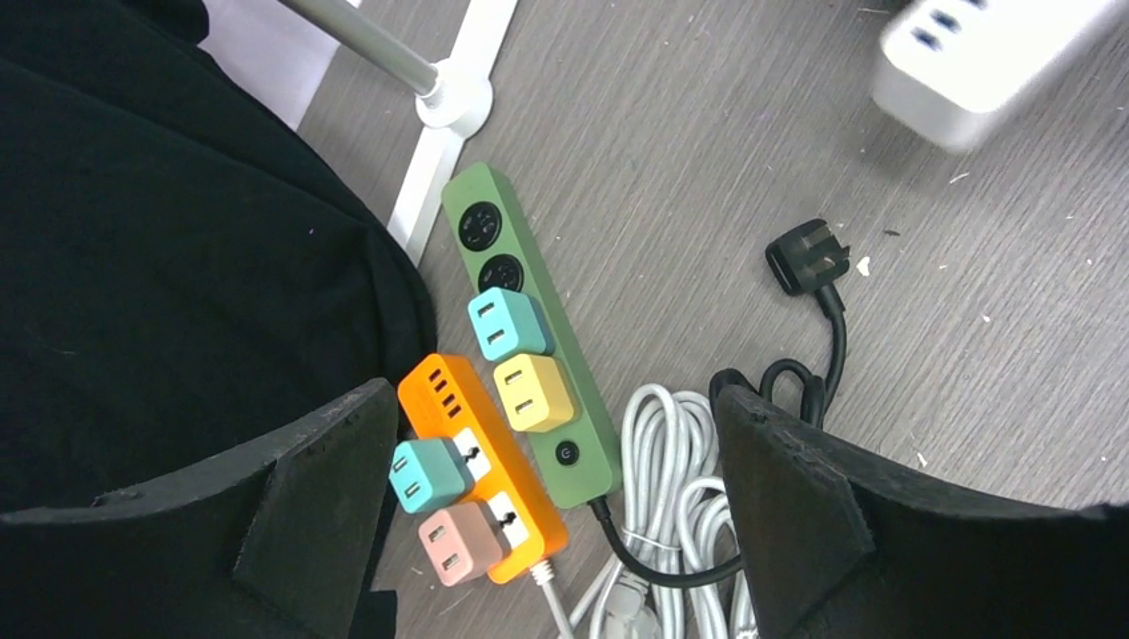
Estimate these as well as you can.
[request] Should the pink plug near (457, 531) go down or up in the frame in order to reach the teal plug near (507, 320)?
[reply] up
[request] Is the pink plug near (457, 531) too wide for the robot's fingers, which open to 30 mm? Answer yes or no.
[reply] yes
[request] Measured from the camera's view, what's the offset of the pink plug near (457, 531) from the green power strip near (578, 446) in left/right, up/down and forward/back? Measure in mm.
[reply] 70 mm left, 45 mm down, 21 mm back
